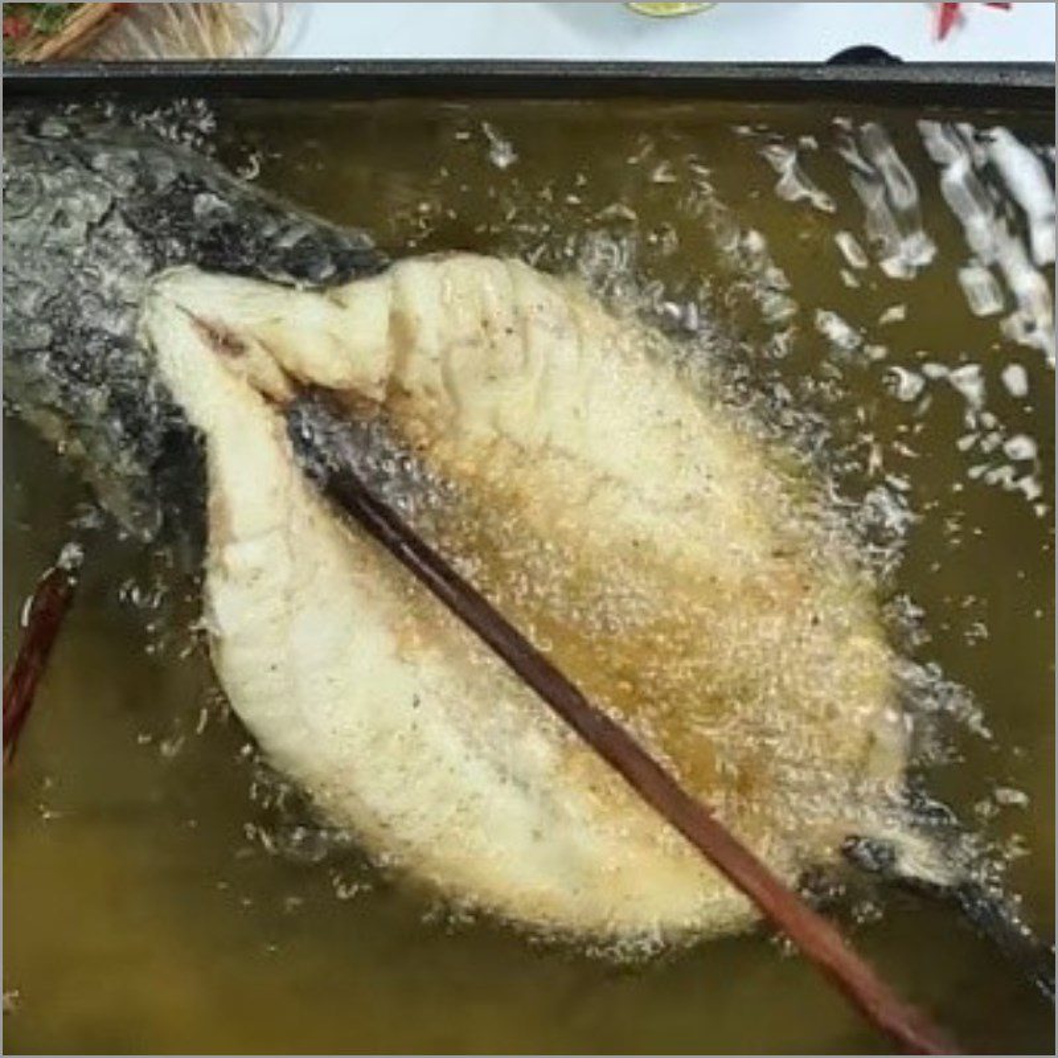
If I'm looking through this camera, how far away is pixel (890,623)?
Maybe 87.4 cm.
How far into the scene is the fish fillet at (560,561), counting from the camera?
The fish fillet at (560,561) sits about 87.7 cm away.
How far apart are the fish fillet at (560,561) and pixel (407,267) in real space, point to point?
The distance is about 9.0 cm.
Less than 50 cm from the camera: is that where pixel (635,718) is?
no
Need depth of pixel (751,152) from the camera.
Maybe 88.9 cm.
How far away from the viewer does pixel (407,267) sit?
Roughly 87.1 cm from the viewpoint.
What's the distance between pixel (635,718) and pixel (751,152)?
My estimate is 16.0 cm.
